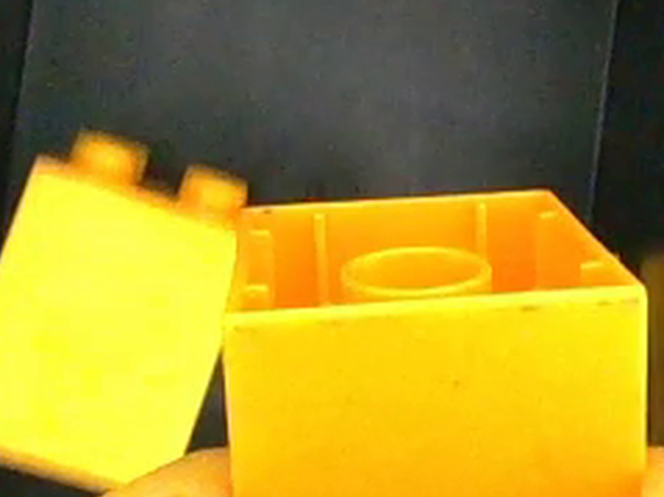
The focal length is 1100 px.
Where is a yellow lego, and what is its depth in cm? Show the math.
Position in the image: (93, 351)
Opposite edges: (49, 474), (149, 191)
Size in the image = sqrt((149 - 49)^2 + (474 - 191)^2) = 300 px
Real size: about 4.0 cm
Distance from the camera = focal length * real size / size in the image = 1100 * 4.0 / 300 = 14.7 cm
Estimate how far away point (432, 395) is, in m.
0.078
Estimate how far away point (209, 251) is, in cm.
14.7
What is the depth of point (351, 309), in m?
0.079
